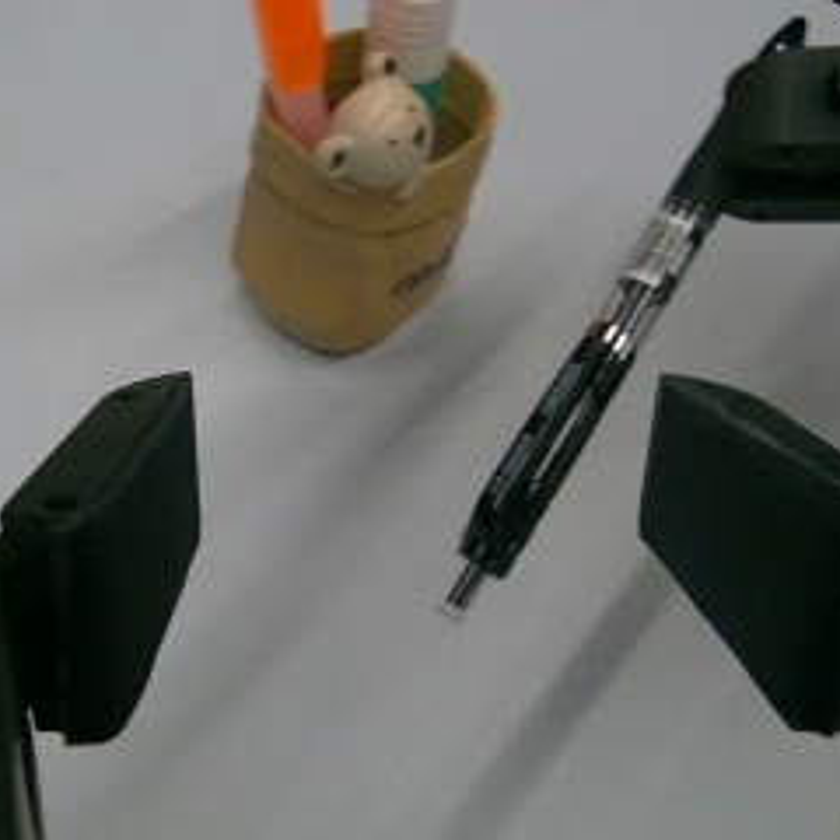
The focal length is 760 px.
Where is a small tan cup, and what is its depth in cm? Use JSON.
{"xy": [341, 257], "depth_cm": 23.2}
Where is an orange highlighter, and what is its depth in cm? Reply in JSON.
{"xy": [302, 43], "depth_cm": 19.5}
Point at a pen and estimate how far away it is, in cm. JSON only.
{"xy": [558, 428], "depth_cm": 14.4}
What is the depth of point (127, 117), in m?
0.325
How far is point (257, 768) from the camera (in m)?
0.203
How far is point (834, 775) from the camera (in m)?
0.220
